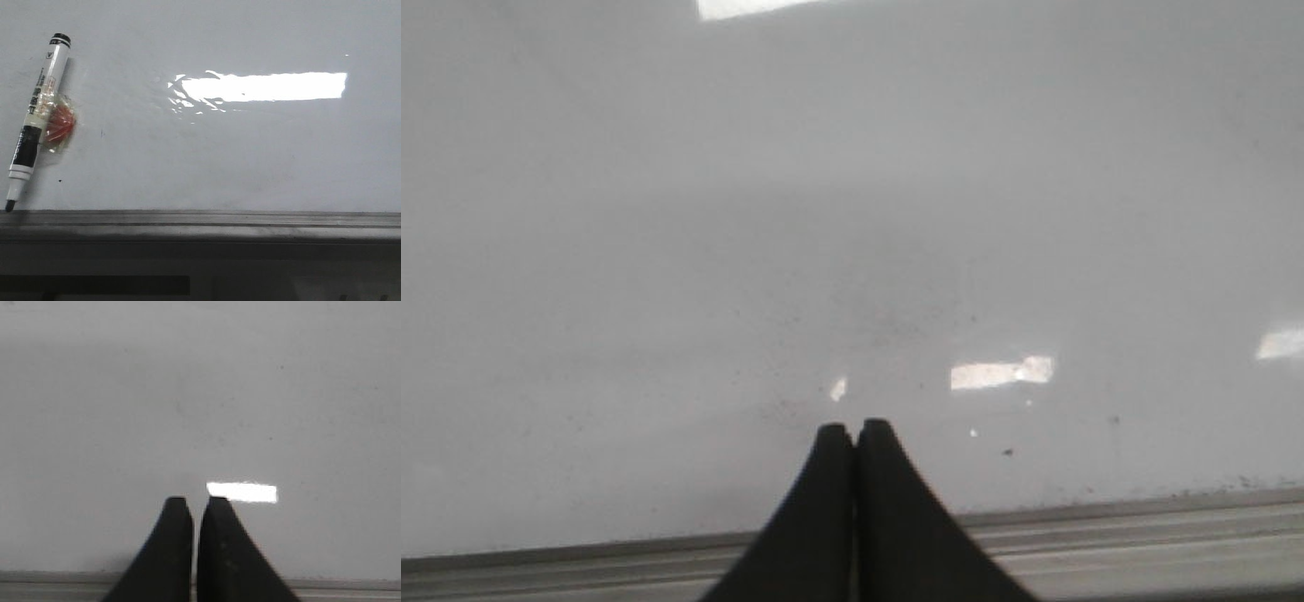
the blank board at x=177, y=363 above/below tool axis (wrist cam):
Up: 0.02 metres.
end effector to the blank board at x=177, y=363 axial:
0.05 metres.
